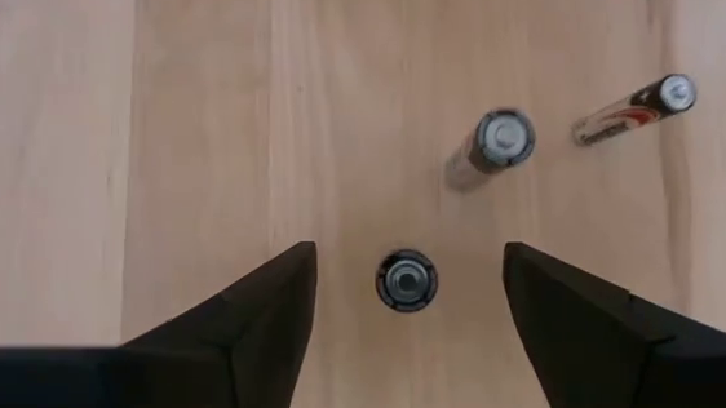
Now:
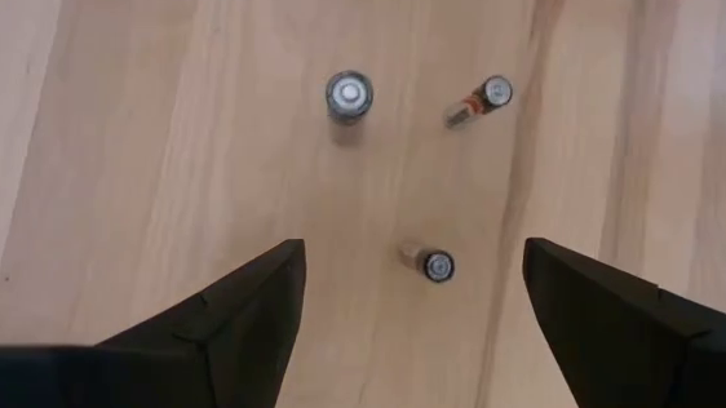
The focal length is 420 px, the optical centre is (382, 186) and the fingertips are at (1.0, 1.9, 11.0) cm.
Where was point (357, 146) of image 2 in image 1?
[482, 190]
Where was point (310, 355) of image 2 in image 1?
out of view
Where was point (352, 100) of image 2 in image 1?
[509, 144]
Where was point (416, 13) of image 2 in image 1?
[514, 26]
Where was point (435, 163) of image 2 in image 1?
[576, 188]
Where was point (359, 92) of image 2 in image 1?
[518, 133]
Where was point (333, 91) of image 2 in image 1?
[486, 136]
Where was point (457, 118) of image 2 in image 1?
[602, 134]
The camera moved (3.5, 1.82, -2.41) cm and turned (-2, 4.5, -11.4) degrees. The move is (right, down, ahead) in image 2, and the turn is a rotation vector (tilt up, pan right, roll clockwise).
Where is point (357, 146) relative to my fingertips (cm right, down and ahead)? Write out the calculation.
Same point in image 1: (482, 190)
Lens distortion: small
Corrected for the turn = (482, 190) rotated by (2, -4.5, 11.4) degrees = (447, 192)
Disparity in x = 447 - 357 = 90 px
Pixels from centre = 447 - 382 = 65 px
Depth = (focal length * move right - pixels from centre * move ahead) / disparity = (420 * 3.5 - 65 * (-2.41)) / 90 = (1470 - (-156.65)) / 90 = 1626.65 / 90 = 18.1 cm
Right of the camera = (x - centre x) * depth / focal length = (357 - 382) * 18.1 / 420 = -1.1 cm
Down from the camera = (y - centre y) * depth / focal length = (146 - 186) * 18.1 / 420 = -1.7 cm
From the fingertips = (right, down, depth) - fingertips = (-1.1, -1.7, 18.1) - (1.0, 1.9, 11.0) = (-2.1, -3.6, 7.1) cm
Is that point where the fingertips would close? no
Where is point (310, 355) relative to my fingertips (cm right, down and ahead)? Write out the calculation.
Same point in image 1: out of view, so can't triangulate
Depth by eye: about 17.1 cm
Right of the camera = (x - centre x) * depth / focal length = (310 - 382) * 17.1 / 420 = -2.9 cm
Down from the camera = (y - centre y) * depth / focal length = (355 - 186) * 17.1 / 420 = 6.9 cm
From the fingertips = (right, down, depth) - fingertips = (-2.9, 6.9, 17.1) - (1.0, 1.9, 11.0) = (-3.9, 5.0, 6.1) cm
Is that point where the fingertips would close? no
